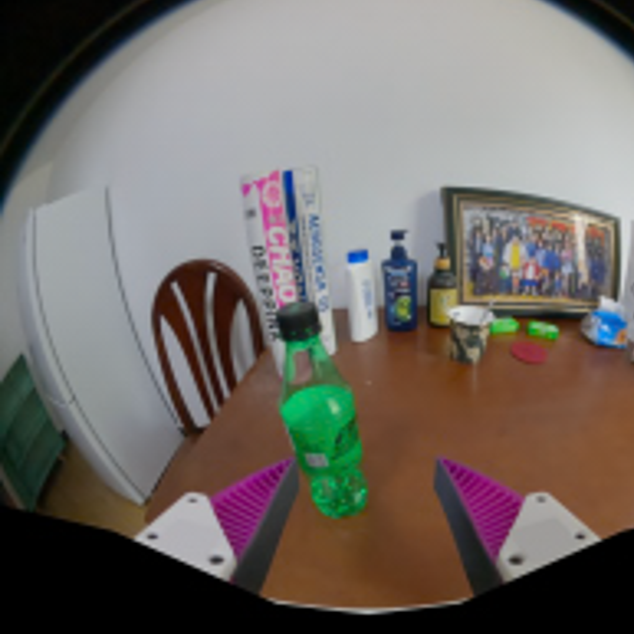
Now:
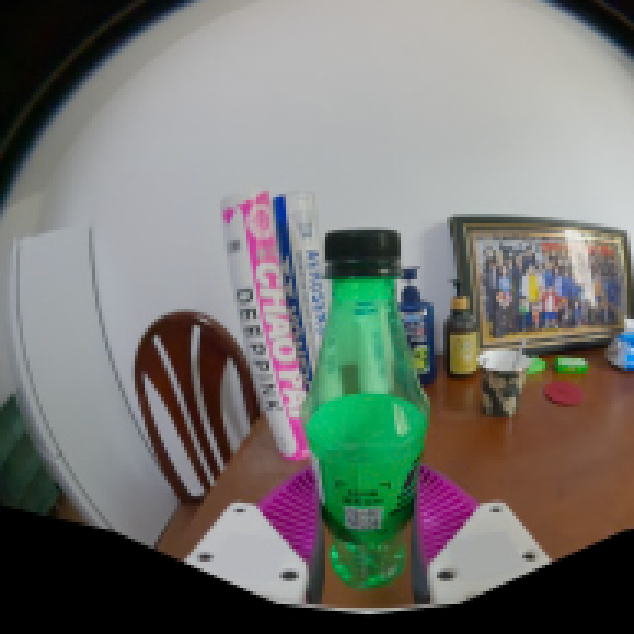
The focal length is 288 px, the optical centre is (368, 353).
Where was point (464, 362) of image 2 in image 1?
[443, 314]
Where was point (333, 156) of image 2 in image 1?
[340, 126]
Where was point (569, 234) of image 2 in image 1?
[557, 213]
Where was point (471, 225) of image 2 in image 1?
[461, 195]
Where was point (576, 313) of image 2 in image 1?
[556, 285]
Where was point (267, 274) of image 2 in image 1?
[276, 235]
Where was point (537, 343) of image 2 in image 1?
[514, 306]
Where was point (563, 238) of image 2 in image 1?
[550, 215]
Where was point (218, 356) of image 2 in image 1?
[230, 298]
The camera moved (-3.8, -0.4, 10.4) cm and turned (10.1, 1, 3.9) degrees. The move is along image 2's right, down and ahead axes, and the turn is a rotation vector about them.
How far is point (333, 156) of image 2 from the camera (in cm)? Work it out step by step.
Same point in image 1: (340, 126)
Lens distortion: too large to triangulate
Depth by eye ~ 59.9 cm
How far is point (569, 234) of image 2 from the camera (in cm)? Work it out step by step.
Same point in image 1: (557, 213)
Lens distortion: too large to triangulate
Depth by eye ~ 57.7 cm
